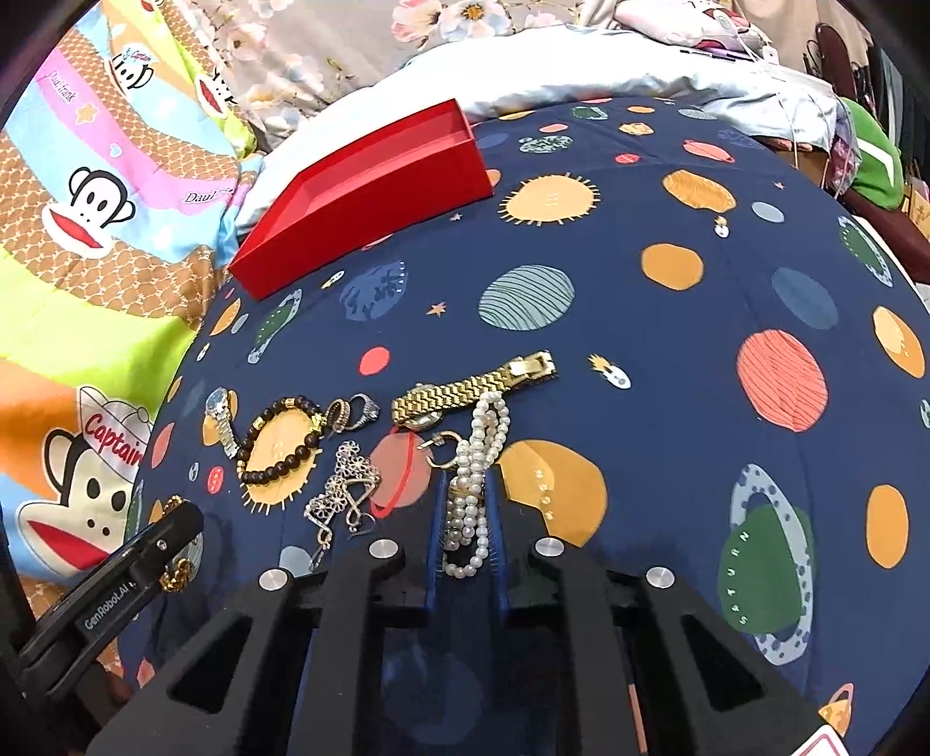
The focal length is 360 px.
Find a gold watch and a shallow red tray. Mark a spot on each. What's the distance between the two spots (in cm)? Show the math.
Gold watch: at (418, 410), depth ≈ 15.6 cm
Shallow red tray: at (418, 169), depth ≈ 22.0 cm
Offset across the image ≈ 16.6 cm
Depth offset = 22.0 − 15.6 = 6.4 cm
Total distance = √(offset across the image² + depth offset²) = √(16.6² + 6.4²) = 17.8 cm
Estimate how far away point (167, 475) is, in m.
0.220
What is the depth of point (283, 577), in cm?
6.1
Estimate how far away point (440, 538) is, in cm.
8.3
